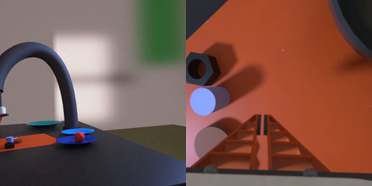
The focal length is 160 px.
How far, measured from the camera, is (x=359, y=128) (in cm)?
16.0

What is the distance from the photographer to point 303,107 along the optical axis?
0.533 ft

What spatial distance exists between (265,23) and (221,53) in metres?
0.06

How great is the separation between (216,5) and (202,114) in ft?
0.38

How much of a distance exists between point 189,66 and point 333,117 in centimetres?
15.4

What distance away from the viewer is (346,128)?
161 mm

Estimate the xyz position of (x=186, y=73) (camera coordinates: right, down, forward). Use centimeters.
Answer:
(-9.5, -2.0, 15.2)

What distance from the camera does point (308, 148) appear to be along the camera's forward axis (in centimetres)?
16.6

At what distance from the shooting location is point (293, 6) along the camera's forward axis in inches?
6.10

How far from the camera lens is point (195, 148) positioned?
0.16 metres

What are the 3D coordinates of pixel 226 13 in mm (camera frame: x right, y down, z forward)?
(-56, -84, 161)

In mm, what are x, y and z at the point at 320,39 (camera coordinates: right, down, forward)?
(39, -52, 156)

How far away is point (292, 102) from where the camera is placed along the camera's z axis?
163 mm

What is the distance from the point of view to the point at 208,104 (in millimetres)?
137

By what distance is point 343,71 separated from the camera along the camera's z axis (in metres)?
0.16
